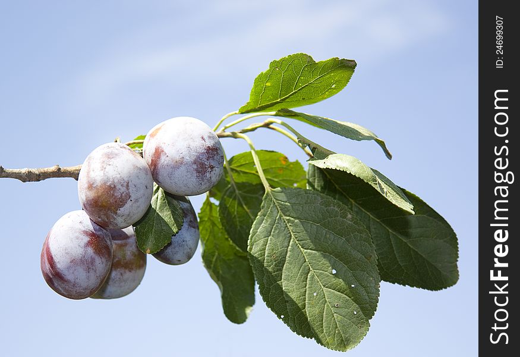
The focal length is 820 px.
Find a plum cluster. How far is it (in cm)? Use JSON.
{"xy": [122, 204], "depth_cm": 38.2}
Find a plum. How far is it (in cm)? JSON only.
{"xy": [76, 256], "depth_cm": 39.3}
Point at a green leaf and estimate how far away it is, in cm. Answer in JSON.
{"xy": [315, 266], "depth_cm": 41.7}
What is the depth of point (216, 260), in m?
0.51
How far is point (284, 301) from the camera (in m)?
0.41
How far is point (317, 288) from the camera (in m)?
0.41
